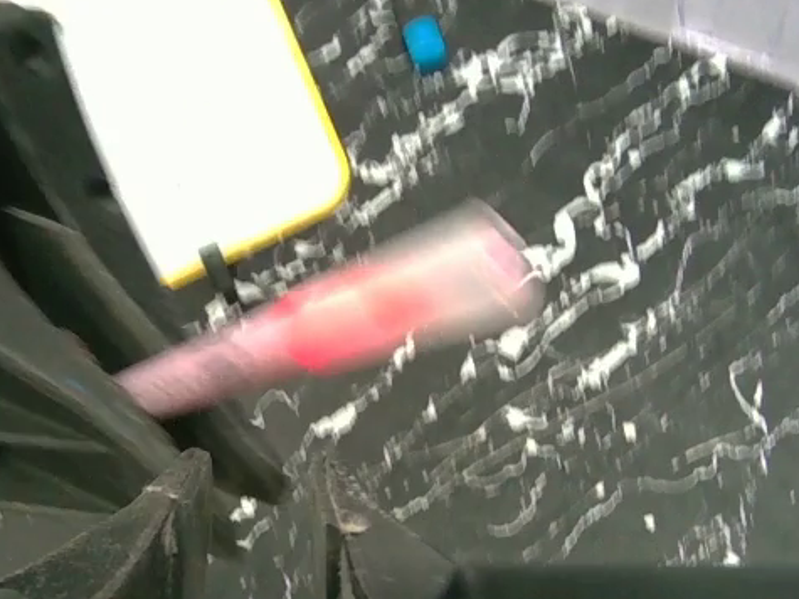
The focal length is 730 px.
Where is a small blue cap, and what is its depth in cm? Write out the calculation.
Location: (426, 44)
Edge pixels: (415, 19), (436, 71)
Span in the image = √((436 - 415)² + (71 - 19)²) = 56 px
Real span ≈ 4.3 cm
Depth = focal length · real span / span in the image = 730 · 4.3 / 56 = 56.1 cm
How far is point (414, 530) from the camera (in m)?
0.10
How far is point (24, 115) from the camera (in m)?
0.15
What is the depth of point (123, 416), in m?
0.15
